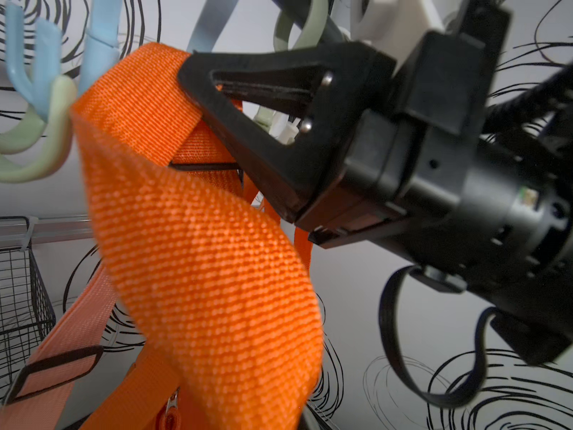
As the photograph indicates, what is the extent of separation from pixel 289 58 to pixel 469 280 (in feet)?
0.36

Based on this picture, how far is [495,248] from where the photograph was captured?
3.46 inches

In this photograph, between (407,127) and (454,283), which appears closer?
(407,127)

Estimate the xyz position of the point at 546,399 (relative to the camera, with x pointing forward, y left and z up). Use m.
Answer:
(0.418, -0.424, -0.282)

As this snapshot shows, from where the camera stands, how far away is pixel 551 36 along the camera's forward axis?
407mm

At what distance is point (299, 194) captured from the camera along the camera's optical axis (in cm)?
8.2

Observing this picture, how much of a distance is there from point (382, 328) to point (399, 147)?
7.3cm

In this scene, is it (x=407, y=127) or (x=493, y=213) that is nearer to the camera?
(x=407, y=127)

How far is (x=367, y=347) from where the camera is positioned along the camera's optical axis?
591 mm

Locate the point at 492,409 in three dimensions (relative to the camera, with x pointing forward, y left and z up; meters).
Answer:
(0.458, -0.373, -0.330)

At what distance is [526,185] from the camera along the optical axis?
8.6cm

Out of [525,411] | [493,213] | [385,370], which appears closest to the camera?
[493,213]

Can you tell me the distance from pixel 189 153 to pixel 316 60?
67 millimetres

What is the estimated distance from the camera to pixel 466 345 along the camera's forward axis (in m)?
0.48

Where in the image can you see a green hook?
[22,164]

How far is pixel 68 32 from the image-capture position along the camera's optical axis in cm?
28.6

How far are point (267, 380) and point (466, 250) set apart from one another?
0.264 feet

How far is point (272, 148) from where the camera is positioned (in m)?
0.09
